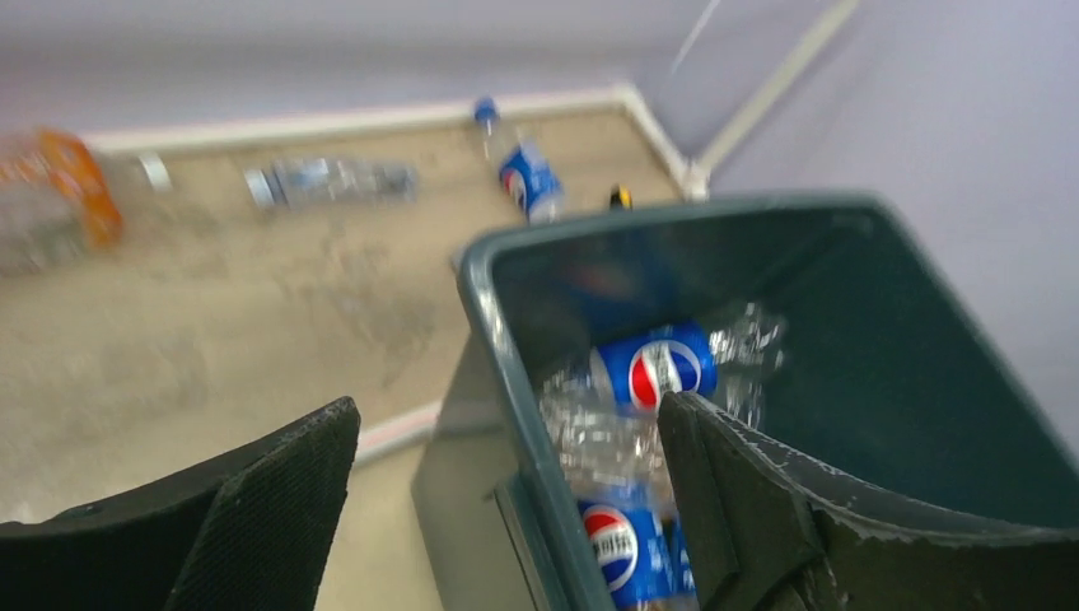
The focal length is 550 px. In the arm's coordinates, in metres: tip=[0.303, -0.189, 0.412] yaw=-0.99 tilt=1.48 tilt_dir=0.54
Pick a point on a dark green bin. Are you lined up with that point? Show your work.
Dark green bin: pixel (897, 401)
Spot straight below the gripper: (369, 605)
Offset right in the picture ≈ 0.298 m
Offset up in the picture ≈ 0.097 m
Picture right, in the arm's axes = (cos(yaw), sin(yaw)) = (cos(-0.99), sin(-0.99)) = (0.549, -0.836)
Picture up, in the arm's axes = (-sin(yaw), cos(yaw)) = (0.836, 0.549)
Move = offset right · picture right + offset up · picture up = 0.298 · (0.549, -0.836) + 0.097 · (0.836, 0.549) = (0.245, -0.196) m
New position = tip + move = (0.303, -0.189) + (0.245, -0.196) = (0.548, -0.385) m
Distance to move = √(0.245² + (-0.196)²) = 0.314 m
Lined up (within 0.02 m)? 0.314 ≥ 0.02, so no
